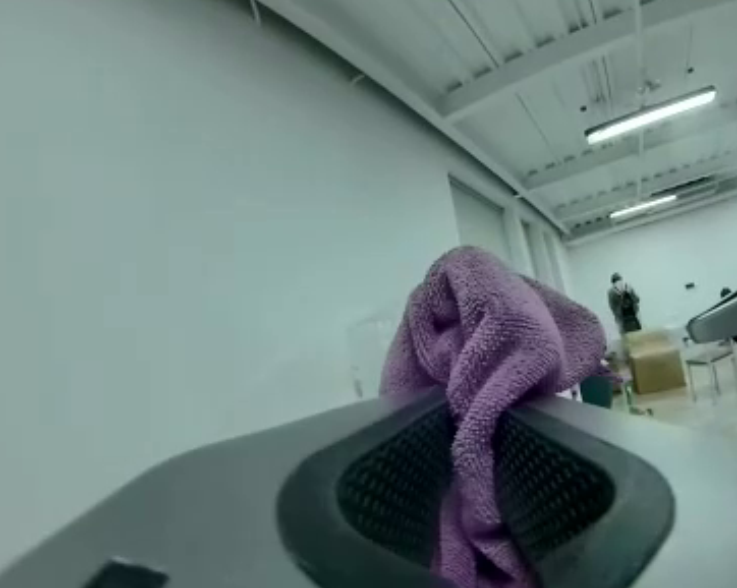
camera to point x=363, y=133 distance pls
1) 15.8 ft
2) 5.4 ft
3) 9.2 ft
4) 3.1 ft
2
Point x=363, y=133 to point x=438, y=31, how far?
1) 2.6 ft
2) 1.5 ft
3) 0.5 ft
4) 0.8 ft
1
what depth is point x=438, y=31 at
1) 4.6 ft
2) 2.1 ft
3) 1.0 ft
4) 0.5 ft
1
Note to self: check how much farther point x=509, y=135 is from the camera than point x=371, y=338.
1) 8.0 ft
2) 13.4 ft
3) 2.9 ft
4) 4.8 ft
4
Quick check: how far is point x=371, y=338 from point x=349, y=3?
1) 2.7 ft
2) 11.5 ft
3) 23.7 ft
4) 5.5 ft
4
